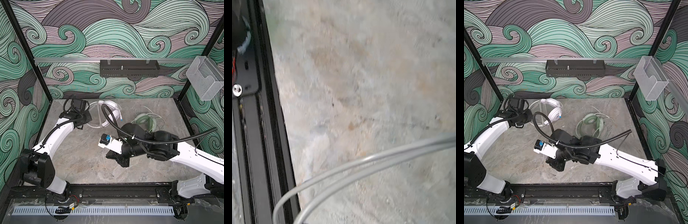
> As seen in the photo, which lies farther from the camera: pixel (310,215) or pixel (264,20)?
Pixel (264,20)
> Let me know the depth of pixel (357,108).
About 38.7cm
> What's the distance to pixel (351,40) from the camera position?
About 40.9cm
